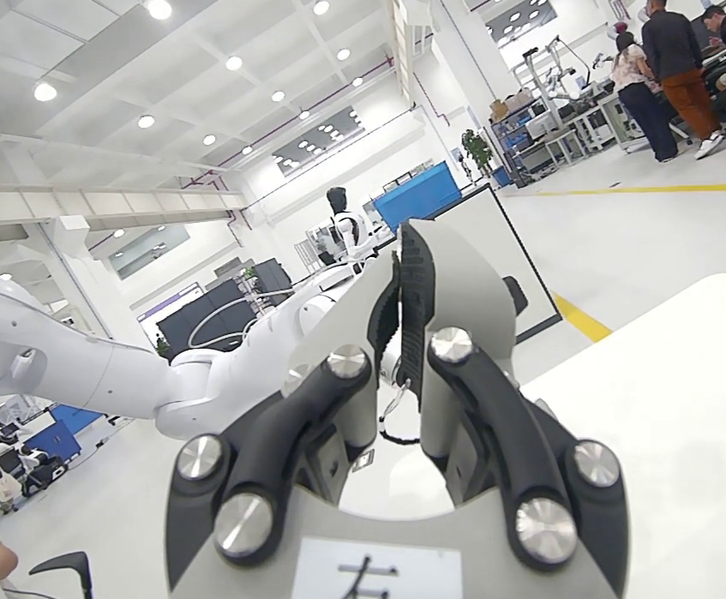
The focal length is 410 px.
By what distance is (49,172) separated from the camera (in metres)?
4.873

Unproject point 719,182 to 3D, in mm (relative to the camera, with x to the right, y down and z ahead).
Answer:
(2628, -837, 2704)

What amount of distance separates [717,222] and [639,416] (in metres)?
2.646

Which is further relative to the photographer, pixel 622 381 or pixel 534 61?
pixel 534 61

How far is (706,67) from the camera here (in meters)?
3.500

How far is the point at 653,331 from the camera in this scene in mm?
559

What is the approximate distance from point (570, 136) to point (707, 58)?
2.439 metres

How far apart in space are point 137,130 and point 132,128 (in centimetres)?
12.0

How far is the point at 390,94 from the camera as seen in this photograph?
20.125 feet

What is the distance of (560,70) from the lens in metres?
5.693

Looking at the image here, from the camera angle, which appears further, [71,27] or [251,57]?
[251,57]

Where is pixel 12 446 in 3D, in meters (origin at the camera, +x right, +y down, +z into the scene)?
(-4.476, 1.902, 5.287)

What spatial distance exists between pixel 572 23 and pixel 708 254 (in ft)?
19.863

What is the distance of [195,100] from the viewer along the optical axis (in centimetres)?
515.3

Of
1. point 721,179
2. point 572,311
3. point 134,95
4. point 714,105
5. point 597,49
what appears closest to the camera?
point 572,311

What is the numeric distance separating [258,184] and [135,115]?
2.185 m

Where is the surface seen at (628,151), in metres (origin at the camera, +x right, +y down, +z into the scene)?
(3.564, -1.956, 5.010)

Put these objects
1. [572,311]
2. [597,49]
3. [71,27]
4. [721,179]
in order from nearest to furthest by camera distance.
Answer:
[572,311], [721,179], [71,27], [597,49]

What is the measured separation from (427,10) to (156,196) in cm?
484.8

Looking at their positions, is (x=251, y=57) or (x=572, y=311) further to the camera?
(x=251, y=57)

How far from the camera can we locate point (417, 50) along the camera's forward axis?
19.609ft

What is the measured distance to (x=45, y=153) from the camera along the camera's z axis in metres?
4.515

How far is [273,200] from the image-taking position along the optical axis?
20.849 ft
